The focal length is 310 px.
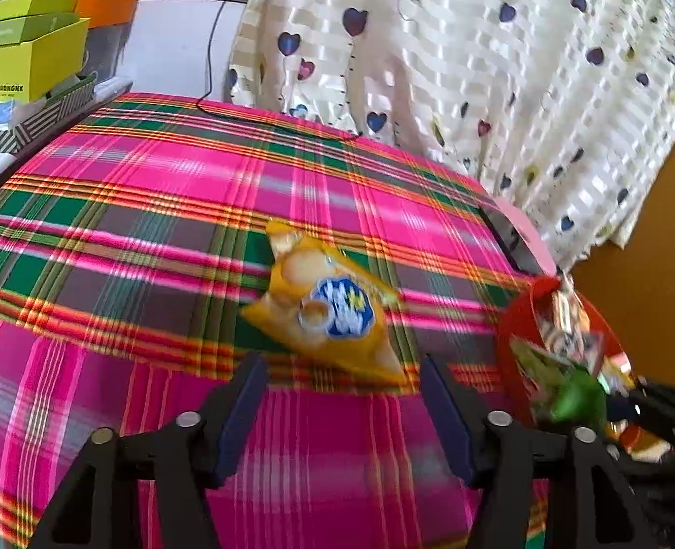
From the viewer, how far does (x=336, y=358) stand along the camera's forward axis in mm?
168

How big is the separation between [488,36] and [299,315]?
690 mm

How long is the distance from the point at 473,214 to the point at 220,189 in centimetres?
39.7

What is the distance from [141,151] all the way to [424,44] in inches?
20.47

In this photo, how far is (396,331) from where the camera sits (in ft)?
0.78

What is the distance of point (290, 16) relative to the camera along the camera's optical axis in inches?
15.65

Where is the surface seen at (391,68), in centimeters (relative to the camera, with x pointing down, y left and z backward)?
(-38.5, -10.0, -48.7)

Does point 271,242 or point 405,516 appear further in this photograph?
point 271,242

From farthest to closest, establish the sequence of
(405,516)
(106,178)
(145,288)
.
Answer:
(106,178) → (145,288) → (405,516)

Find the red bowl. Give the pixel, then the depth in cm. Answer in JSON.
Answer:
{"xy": [520, 323], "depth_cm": 23.7}

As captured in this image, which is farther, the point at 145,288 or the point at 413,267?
the point at 413,267

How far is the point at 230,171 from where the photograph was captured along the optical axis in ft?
1.03

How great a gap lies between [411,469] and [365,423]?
0.138 ft

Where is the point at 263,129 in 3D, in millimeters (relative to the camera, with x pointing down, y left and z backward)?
(-218, 111, -426)

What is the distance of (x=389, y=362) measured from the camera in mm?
176

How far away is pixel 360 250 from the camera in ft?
0.96

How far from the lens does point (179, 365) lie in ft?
0.52

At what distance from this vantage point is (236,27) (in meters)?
0.47
